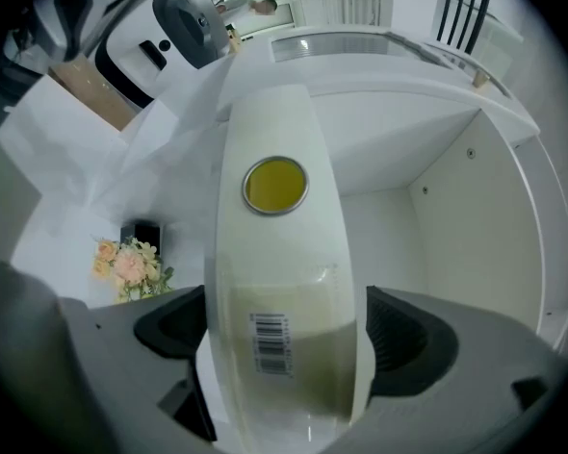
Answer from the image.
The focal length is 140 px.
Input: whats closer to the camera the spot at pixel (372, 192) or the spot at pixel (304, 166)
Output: the spot at pixel (304, 166)
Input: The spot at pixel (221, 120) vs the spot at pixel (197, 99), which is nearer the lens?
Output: the spot at pixel (221, 120)
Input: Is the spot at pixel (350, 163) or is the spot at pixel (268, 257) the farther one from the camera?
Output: the spot at pixel (350, 163)
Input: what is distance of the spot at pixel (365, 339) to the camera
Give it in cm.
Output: 23.6 centimeters
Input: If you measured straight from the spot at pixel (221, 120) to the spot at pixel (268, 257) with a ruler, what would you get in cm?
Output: 13.2 centimeters
